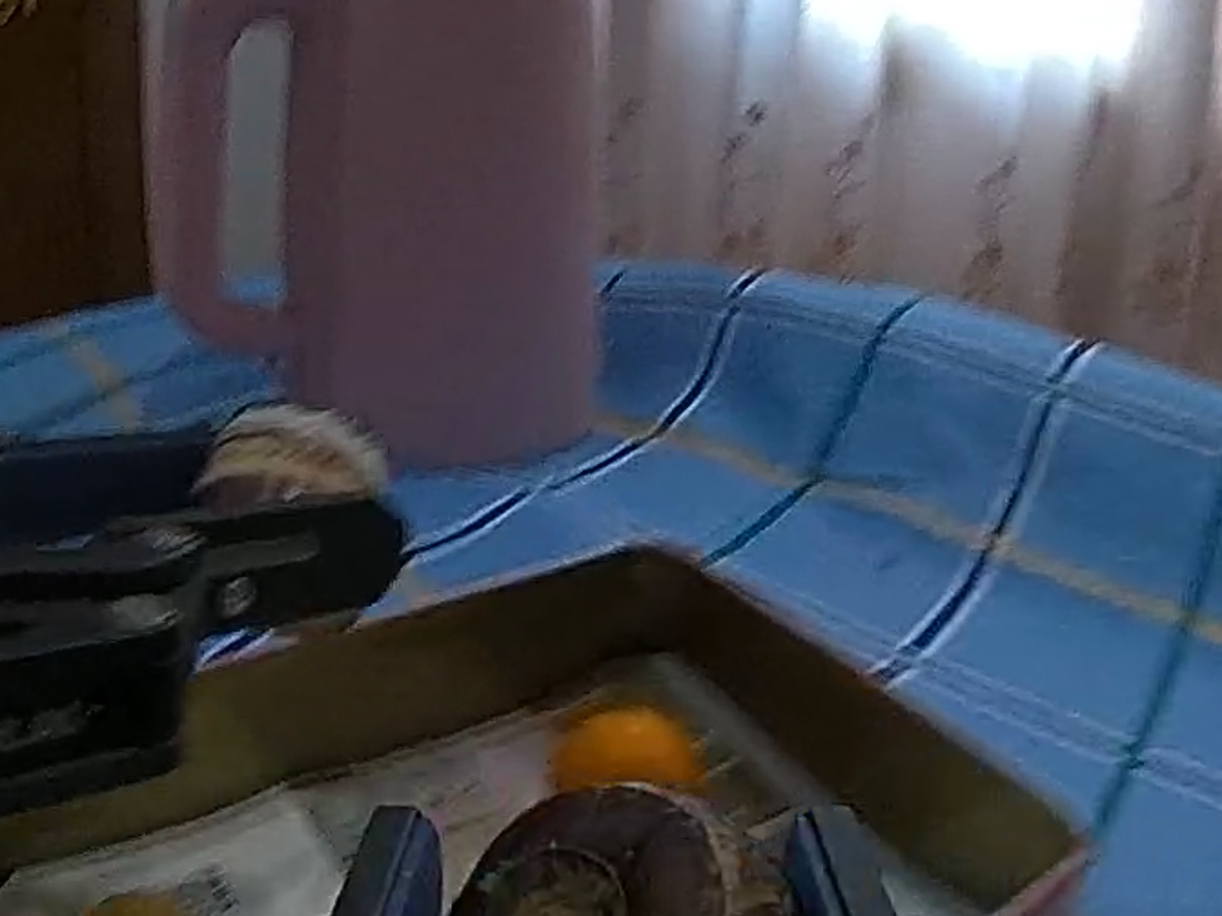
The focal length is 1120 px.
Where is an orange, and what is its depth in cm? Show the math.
Pixel: (614, 745)
Edges: (554, 749), (694, 747)
Apparent size = sqrt((694 - 554)^2 + (749 - 747)^2) = 140 px
Actual size ≈ 3.2 cm
Distance from the camera = focal length * actual size / apparent size = 1120 * 3.2 / 140 = 25.6 cm
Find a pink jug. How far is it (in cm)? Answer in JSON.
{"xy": [443, 55], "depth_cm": 37.6}
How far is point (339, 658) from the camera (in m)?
0.255
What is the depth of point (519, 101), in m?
0.392
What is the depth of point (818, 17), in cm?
103.9
